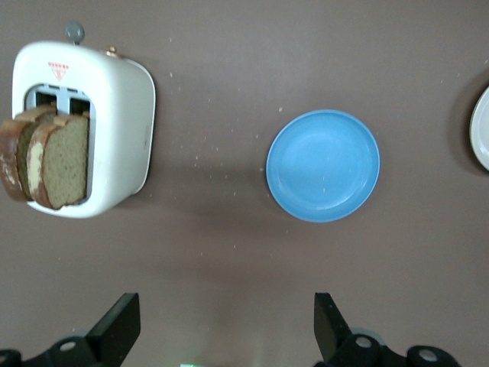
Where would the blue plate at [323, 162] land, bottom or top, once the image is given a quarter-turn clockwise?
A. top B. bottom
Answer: B
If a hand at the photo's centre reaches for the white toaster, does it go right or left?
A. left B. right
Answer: A
